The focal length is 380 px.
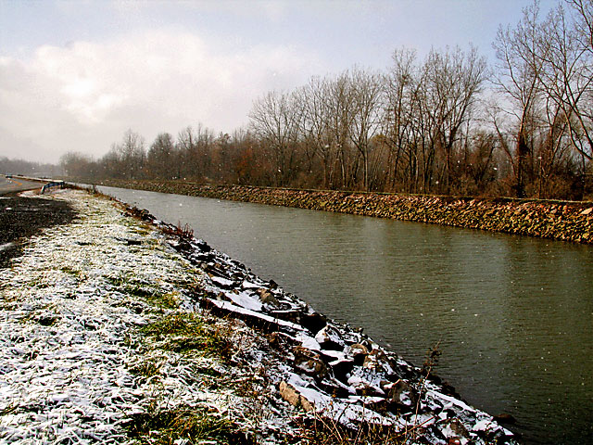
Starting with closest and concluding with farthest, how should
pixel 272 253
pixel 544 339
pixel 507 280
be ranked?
1. pixel 544 339
2. pixel 507 280
3. pixel 272 253

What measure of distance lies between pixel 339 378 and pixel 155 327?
1.99m

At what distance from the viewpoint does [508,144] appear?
30.0 meters

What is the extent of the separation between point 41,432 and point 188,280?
12.6 ft

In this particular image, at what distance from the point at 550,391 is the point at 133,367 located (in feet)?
15.6

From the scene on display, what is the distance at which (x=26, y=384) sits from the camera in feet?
8.43

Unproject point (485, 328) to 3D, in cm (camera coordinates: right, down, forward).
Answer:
(326, 183, 648)

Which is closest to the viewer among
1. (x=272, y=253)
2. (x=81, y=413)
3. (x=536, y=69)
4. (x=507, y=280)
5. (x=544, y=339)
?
(x=81, y=413)

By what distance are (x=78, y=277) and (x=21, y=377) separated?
106 inches

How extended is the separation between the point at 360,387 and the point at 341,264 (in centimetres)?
734

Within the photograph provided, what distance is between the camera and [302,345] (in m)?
4.42

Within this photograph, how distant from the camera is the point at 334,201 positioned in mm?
31125

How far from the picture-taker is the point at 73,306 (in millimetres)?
4055

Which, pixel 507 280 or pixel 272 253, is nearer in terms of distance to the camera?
pixel 507 280

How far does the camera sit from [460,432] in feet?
10.5

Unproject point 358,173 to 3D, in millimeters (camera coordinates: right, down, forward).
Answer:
(7276, -5744, 44469)

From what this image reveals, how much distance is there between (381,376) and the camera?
165 inches

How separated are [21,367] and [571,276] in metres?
11.9

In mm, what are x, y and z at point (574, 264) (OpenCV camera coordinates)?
(8515, 1294, 11555)

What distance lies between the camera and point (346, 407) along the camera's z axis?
9.64 ft

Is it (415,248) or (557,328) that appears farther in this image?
(415,248)

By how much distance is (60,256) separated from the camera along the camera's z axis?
20.3 feet

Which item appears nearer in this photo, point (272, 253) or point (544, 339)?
point (544, 339)
